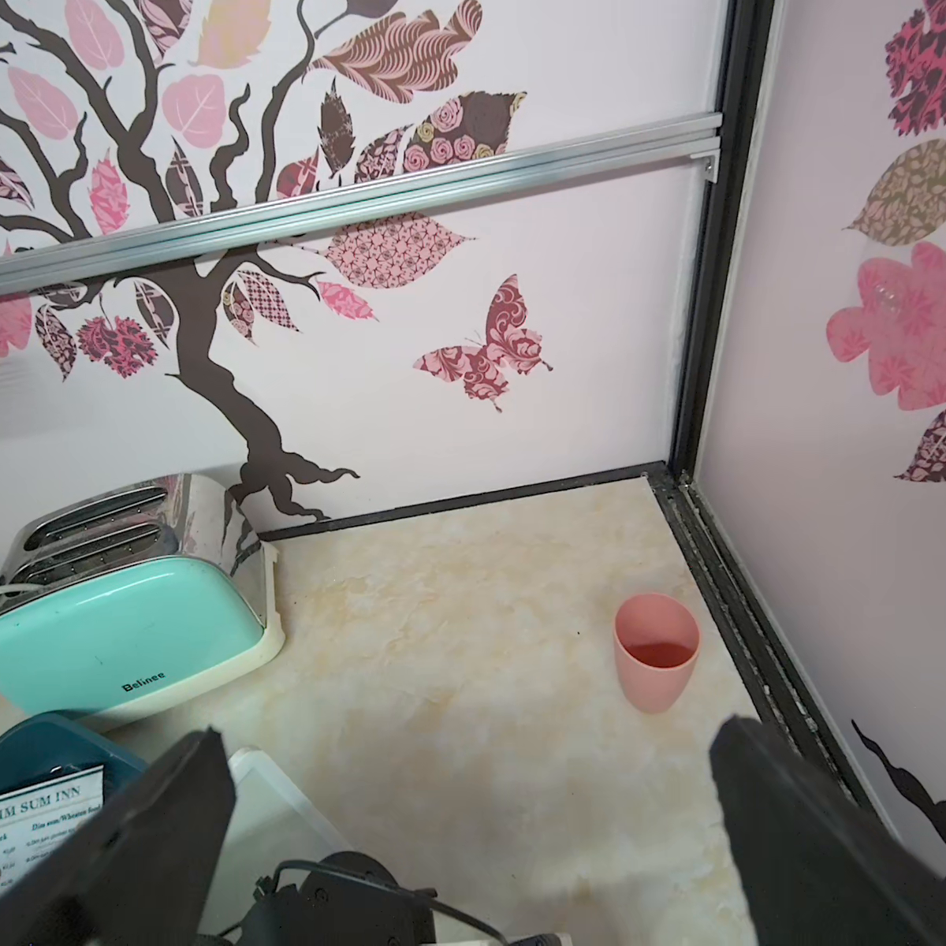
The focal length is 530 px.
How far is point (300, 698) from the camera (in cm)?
61.2
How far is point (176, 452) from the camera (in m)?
0.75
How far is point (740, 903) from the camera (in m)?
0.43
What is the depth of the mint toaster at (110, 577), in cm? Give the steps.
Real size ≈ 23.9 cm
Endpoints: (82, 502), (159, 710)
Apparent size = √((159 − 82)² + (710 − 502)²) = 222 px
Depth = focal length × real size ÷ apparent size = 530 × 23.9 ÷ 222 = 57.1 cm
